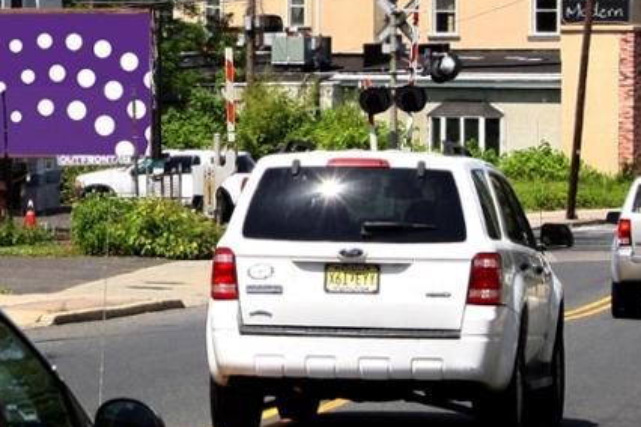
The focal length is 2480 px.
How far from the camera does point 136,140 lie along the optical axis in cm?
5274

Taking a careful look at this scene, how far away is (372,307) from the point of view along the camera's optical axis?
15708mm

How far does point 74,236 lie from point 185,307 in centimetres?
1199

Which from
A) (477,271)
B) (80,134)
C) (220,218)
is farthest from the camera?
(80,134)

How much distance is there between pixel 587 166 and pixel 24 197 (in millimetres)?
23784

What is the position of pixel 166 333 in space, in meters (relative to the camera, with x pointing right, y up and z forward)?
(-1.67, -1.29, 26.76)

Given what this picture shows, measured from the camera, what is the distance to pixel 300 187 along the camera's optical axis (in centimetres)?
1615

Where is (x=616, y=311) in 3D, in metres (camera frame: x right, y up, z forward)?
(3.66, -1.22, 30.69)

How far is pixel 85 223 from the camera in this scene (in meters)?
43.4

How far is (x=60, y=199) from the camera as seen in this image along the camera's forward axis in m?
65.6

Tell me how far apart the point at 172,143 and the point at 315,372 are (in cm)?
6383

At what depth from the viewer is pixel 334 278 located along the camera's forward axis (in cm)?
1580

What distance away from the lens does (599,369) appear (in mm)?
22622

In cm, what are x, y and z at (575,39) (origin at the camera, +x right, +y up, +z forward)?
(804, 548, 7836)

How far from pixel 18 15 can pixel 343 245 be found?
38268mm

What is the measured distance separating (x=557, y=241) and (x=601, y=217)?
168 feet

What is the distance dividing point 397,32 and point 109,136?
12606mm

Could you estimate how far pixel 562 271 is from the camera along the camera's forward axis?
43924 millimetres

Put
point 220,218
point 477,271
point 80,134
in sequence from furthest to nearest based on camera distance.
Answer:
point 80,134 → point 220,218 → point 477,271

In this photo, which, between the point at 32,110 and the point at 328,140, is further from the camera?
the point at 328,140

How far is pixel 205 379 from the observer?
20684 mm

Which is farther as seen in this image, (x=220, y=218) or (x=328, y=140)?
(x=328, y=140)
